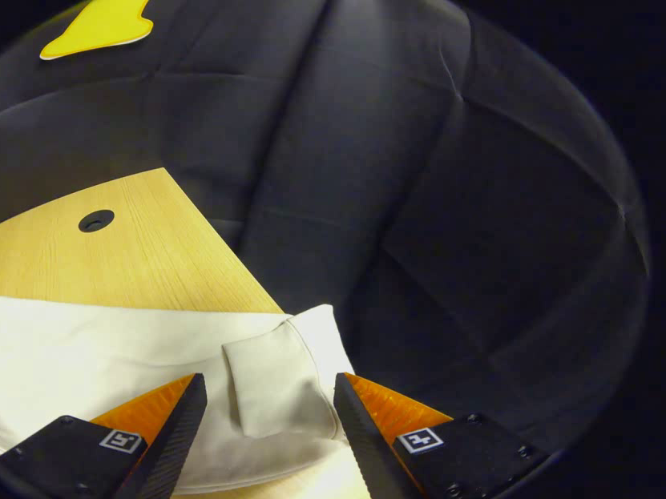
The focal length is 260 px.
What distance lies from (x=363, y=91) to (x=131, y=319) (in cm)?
44.4

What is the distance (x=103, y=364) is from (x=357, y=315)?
1.513 feet

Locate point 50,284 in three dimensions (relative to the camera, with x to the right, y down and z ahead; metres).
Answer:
(-0.249, 0.030, 0.123)

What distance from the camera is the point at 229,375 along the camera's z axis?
0.452 feet

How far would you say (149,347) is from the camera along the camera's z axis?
132 millimetres

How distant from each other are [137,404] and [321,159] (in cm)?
41.5

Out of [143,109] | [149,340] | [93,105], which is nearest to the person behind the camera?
[149,340]

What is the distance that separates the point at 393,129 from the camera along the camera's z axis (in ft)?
1.223

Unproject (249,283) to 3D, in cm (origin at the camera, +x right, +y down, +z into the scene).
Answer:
(-6.8, 3.1, 20.2)

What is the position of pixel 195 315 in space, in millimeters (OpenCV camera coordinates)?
(-99, 54, 162)

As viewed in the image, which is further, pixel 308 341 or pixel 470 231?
pixel 470 231

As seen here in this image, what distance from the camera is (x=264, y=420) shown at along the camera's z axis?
119mm

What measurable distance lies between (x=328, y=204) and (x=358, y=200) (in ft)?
0.173

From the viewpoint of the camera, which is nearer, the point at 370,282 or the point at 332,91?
the point at 332,91

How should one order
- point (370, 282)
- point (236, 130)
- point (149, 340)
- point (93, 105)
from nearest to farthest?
point (149, 340) < point (93, 105) < point (236, 130) < point (370, 282)

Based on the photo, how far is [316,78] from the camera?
1.061 feet

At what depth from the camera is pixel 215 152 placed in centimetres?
39.2

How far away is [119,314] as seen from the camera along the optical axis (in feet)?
0.454

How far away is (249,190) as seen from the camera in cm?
45.4

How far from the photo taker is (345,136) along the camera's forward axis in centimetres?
37.7

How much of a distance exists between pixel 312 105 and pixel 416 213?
25.5 centimetres

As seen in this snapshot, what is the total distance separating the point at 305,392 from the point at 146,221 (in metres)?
0.255
